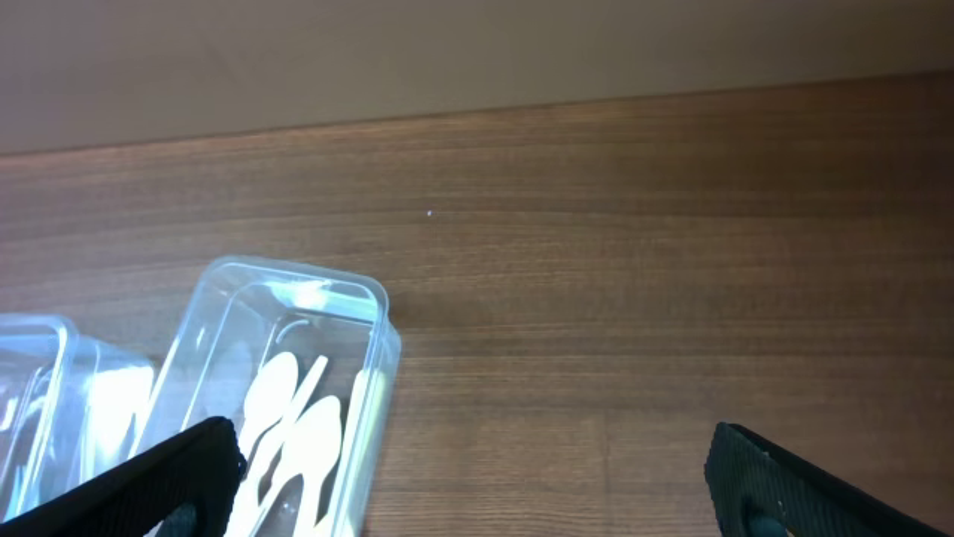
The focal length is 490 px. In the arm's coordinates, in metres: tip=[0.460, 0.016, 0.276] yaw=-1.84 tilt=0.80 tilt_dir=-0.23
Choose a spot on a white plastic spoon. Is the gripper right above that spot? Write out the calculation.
White plastic spoon: at (270, 394)
Spot straight below the gripper: (490, 451)
Gap right in the image ≈ -0.175 m
Gap up in the image ≈ 0.042 m
Image right, in the arm's axes = (cos(yaw), sin(yaw)) = (cos(-1.84), sin(-1.84)) = (-0.266, -0.964)
Image up, in the arm's axes = (-sin(yaw), cos(yaw)) = (0.964, -0.266)
Move = gap right * image right + gap up * image up = -0.175 * (-0.266, -0.964) + 0.042 * (0.964, -0.266) = (0.087, 0.158) m
Goal = tip + move = (0.460, 0.016) + (0.087, 0.158) = (0.547, 0.174) m
Length of the move = sqrt(0.087^2 + 0.158^2) = 0.180 m
Lined up (within 0.02 m)? 0.180 >= 0.02, so no
